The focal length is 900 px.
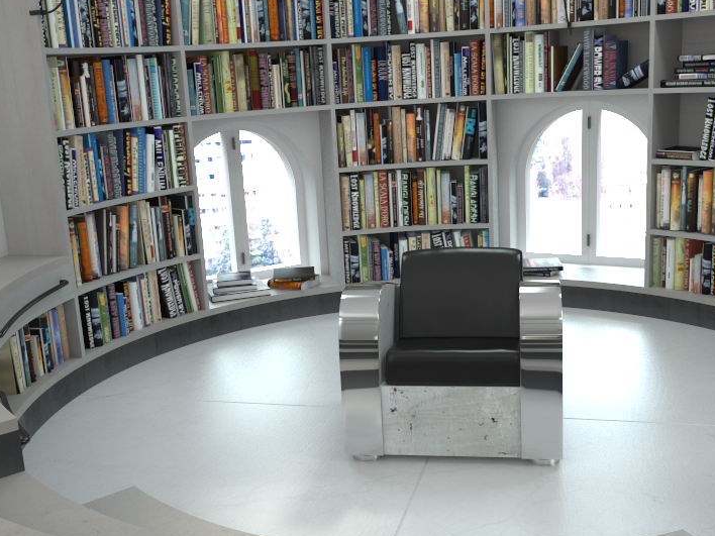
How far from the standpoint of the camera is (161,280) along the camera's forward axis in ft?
16.3

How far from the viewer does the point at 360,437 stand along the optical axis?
11.2 feet

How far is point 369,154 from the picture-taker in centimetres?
549

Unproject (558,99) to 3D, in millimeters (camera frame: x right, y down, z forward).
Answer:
(1234, -1034, 5552)

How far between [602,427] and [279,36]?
294cm

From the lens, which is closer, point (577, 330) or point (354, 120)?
point (577, 330)

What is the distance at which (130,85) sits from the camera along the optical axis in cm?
471

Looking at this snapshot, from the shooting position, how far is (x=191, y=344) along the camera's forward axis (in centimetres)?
511

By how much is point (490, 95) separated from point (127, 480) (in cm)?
316

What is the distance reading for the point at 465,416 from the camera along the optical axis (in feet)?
11.0

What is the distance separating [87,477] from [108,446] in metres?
0.30

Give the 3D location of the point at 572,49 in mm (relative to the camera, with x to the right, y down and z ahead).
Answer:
(1282, -1304, 5423)

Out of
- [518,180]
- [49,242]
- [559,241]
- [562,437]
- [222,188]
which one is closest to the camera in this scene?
[562,437]

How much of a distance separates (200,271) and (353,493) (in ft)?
7.42

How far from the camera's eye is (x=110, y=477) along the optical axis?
3.43m

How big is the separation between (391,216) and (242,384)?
1.67 m

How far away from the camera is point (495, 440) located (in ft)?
11.0

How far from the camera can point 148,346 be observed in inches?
192

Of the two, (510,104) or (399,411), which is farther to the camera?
(510,104)

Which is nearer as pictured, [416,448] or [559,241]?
[416,448]

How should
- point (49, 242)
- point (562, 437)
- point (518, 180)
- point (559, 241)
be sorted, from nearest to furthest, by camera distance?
1. point (562, 437)
2. point (49, 242)
3. point (518, 180)
4. point (559, 241)

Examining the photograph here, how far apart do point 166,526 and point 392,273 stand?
3178 mm

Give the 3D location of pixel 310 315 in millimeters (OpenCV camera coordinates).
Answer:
(-293, 296, 5562)
